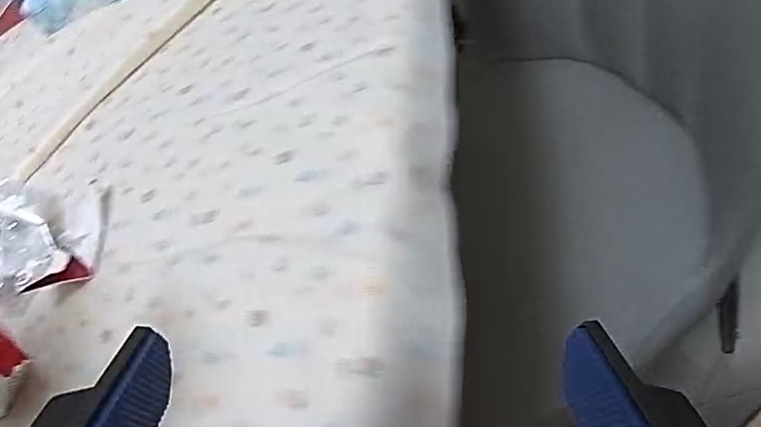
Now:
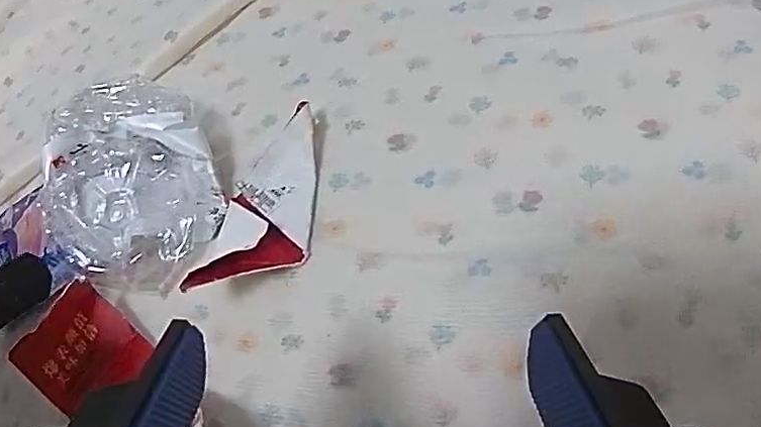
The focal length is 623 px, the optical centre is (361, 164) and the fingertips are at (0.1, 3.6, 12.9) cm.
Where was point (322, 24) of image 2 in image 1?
[119, 128]
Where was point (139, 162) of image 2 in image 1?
[3, 231]
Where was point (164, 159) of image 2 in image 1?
[17, 227]
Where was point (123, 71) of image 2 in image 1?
[5, 179]
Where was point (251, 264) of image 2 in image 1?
[62, 281]
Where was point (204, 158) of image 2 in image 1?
[42, 224]
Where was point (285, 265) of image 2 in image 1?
[80, 279]
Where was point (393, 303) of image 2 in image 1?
[134, 290]
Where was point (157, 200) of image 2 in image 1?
[15, 253]
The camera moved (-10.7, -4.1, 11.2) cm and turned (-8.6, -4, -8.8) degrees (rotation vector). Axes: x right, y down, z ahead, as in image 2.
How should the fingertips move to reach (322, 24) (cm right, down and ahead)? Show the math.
In image 1: (119, 128)
Lens distortion: too large to triangulate
Depth ≈ 28.4 cm
Right of the camera = (x - centre x) × depth / focal length = (322 - 361) × 28.4 / 623 = -1.8 cm
Down from the camera = (y - centre y) × depth / focal length = (24 - 164) × 28.4 / 623 = -6.4 cm
Offset = (right, down, depth) - fingertips = (-1.8, -6.4, 28.4) - (0.1, 3.6, 12.9) = (-1.9, -10.0, 15.5) cm
Between the fingers? no
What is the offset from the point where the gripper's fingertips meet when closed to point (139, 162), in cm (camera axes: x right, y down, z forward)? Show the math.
In image 1: (3, 231)
Lens distortion: too large to triangulate
Depth ≈ 23.2 cm
Right of the camera ≈ -8.6 cm
Down from the camera ≈ -0.1 cm
Offset = (right, down, depth) - fingertips = (-8.6, -0.1, 23.2) - (0.1, 3.6, 12.9) = (-8.7, -3.7, 10.3) cm
Between the fingers? no
